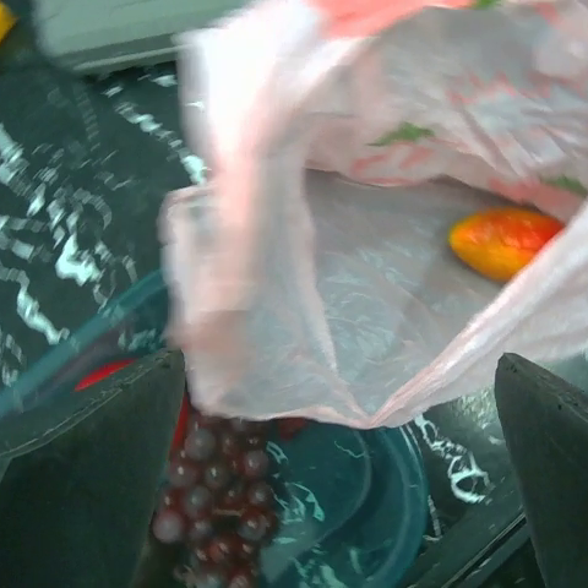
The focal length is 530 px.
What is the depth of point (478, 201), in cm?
41.5
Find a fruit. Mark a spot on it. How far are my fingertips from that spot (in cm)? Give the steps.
Where the fingertips would meet: pixel (336, 362), depth ≈ 14.9 cm
Fruit: pixel (496, 239), depth ≈ 37.1 cm
Ahead = object depth − fingertip depth = 37.1 − 14.9 = 22.2 cm
Right of the fingertips ≈ 10.9 cm
Down from the fingertips ≈ -5.9 cm
Distance = √(ahead² + right² + down²) = √(22.2² + 10.9² + (-5.9)²) = 25.4 cm
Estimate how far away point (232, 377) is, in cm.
23.9
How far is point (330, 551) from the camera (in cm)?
40.3
